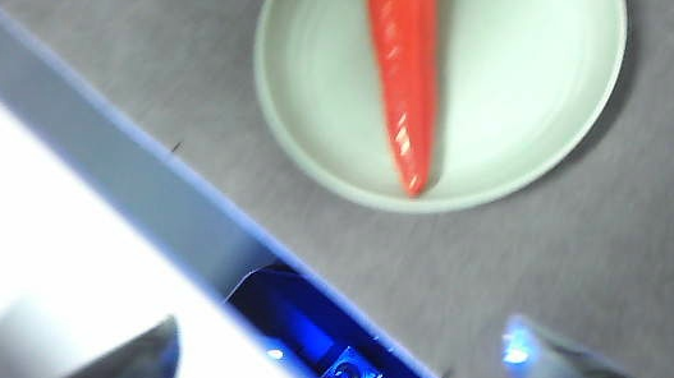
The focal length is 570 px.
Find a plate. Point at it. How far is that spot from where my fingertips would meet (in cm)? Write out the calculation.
Where the fingertips would meet: pixel (347, 332), depth ≈ 13.4 cm
Plate: pixel (530, 84), depth ≈ 32.0 cm
Ahead = object depth - fingertip depth = 32.0 - 13.4 = 18.6 cm
Right of the fingertips ≈ 10.1 cm
Down from the fingertips ≈ -10.2 cm
Total distance = √(ahead² + right² + down²) = √(18.6² + 10.1² + (-10.2)²) = 23.5 cm
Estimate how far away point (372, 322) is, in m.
0.323
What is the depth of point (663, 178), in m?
0.297
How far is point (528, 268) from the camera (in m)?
0.307
